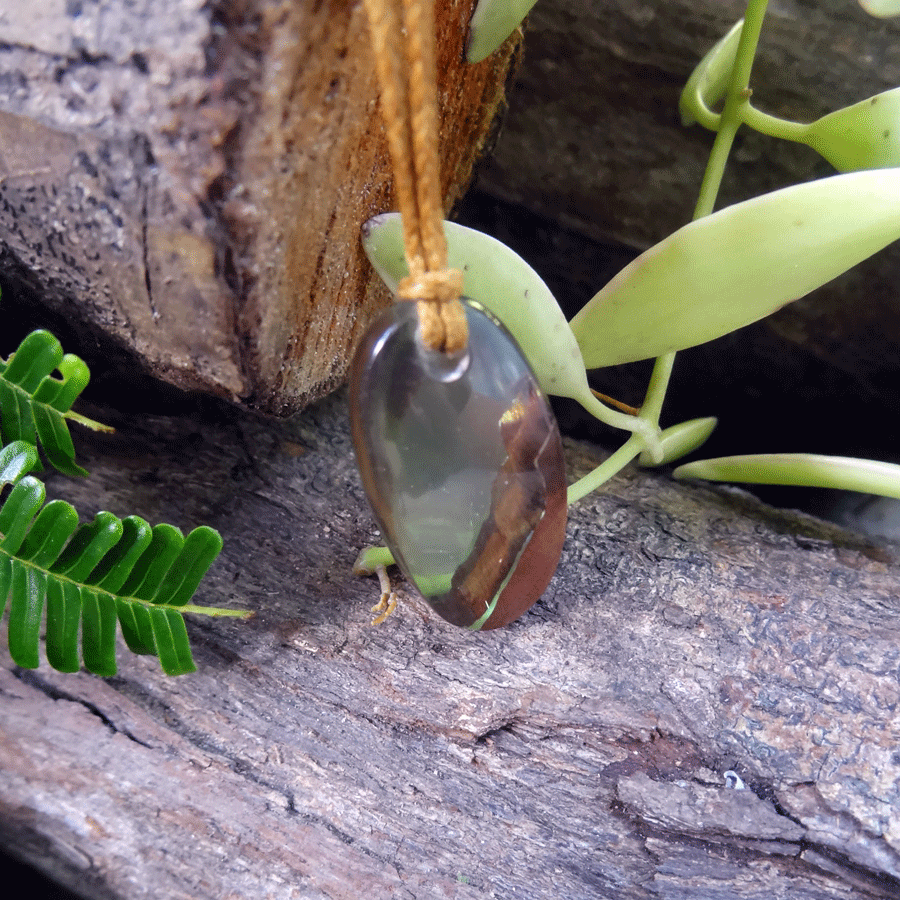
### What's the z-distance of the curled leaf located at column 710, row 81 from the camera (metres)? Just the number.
0.141

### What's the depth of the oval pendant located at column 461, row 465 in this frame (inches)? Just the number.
4.4

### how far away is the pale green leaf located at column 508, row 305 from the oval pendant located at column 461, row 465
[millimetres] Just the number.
19

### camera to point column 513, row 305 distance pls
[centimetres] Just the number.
11.8

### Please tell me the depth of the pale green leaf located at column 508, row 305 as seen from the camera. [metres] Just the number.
0.118

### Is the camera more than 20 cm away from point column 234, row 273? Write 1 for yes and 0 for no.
0

